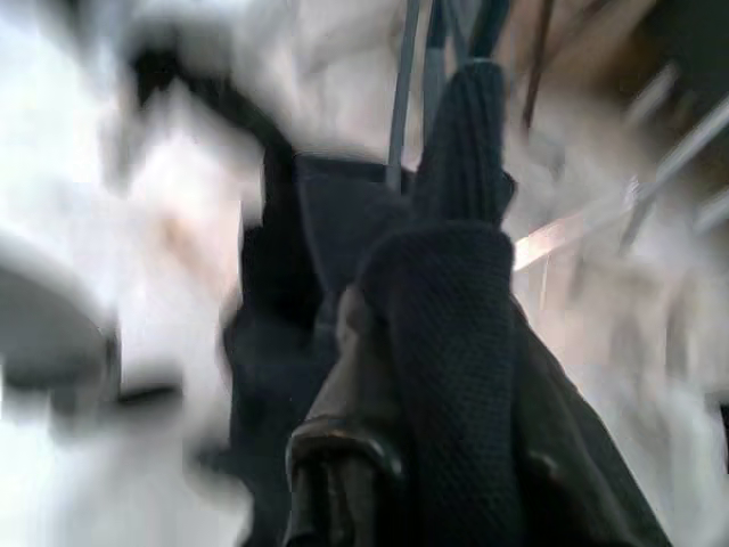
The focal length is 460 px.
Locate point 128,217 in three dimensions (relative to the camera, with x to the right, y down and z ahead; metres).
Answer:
(-0.471, -0.101, 0.904)

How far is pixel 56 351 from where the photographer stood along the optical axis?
1.312 ft

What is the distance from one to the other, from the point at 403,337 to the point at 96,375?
48.0 centimetres

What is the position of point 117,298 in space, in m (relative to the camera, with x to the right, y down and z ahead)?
(-0.456, 0.055, 0.839)

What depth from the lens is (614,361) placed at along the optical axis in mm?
1041

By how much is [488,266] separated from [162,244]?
0.939 meters

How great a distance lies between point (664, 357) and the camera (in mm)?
1087

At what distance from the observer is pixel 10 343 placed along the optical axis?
36.4 centimetres

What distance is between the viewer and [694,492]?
3.105 ft

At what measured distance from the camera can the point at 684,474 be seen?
0.959 m

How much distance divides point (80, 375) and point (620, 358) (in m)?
1.062

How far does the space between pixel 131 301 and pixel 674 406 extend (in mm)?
1178

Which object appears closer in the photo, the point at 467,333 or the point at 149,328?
the point at 467,333

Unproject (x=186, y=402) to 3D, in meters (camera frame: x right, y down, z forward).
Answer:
(-0.315, 0.236, 0.799)

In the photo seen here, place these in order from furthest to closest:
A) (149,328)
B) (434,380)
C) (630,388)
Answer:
1. (630,388)
2. (149,328)
3. (434,380)

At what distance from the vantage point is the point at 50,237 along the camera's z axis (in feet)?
2.794

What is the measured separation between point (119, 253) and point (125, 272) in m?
0.043

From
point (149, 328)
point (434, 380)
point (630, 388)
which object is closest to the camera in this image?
point (434, 380)

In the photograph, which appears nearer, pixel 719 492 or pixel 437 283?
pixel 437 283

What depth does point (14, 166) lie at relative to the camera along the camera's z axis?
0.885 m

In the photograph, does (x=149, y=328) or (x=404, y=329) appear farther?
(x=149, y=328)

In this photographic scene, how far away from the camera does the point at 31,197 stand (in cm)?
87.1
